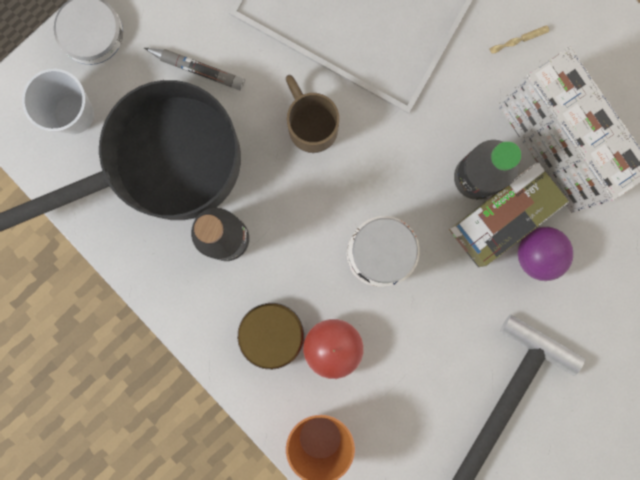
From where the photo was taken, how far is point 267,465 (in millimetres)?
2208

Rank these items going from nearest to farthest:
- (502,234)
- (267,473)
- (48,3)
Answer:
(502,234)
(48,3)
(267,473)

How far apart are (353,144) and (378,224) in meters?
0.187

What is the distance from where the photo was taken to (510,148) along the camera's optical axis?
1167 mm

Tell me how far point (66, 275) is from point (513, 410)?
1.170m

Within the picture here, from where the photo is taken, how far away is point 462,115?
4.598 feet

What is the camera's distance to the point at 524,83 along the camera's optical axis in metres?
1.230

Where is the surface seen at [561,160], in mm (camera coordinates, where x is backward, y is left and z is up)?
(-1286, -291, 96)

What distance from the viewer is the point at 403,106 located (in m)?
1.390

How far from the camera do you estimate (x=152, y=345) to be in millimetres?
2220

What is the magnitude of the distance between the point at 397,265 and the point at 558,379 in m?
0.300

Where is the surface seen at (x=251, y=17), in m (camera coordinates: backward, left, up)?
(-1.404, 0.090, 0.293)

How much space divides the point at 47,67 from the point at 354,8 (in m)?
0.411

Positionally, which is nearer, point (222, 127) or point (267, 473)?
point (222, 127)

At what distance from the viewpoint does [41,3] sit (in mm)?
1693

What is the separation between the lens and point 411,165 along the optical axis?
4.588 feet

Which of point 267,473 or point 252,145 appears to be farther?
point 267,473
